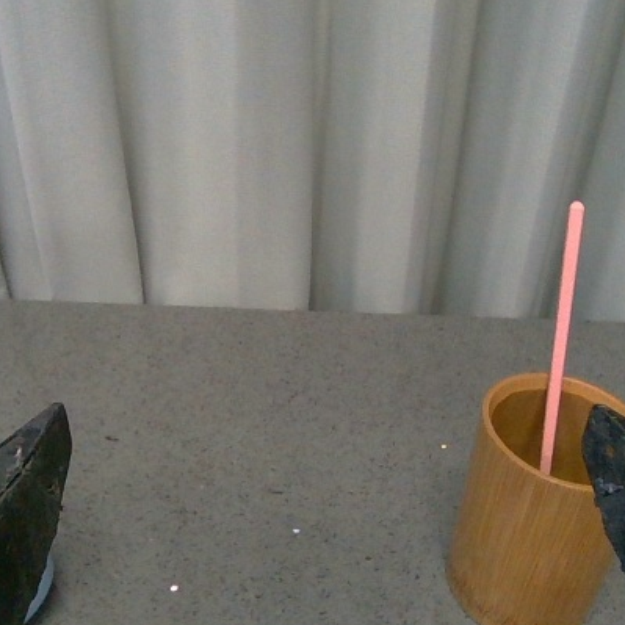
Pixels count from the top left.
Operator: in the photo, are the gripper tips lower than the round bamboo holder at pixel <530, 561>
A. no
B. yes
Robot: A.
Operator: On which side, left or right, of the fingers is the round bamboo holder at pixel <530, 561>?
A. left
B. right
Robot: B.
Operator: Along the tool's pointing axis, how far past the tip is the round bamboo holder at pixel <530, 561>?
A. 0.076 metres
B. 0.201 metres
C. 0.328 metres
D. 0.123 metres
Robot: D.
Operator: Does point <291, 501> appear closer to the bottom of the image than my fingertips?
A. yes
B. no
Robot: A.
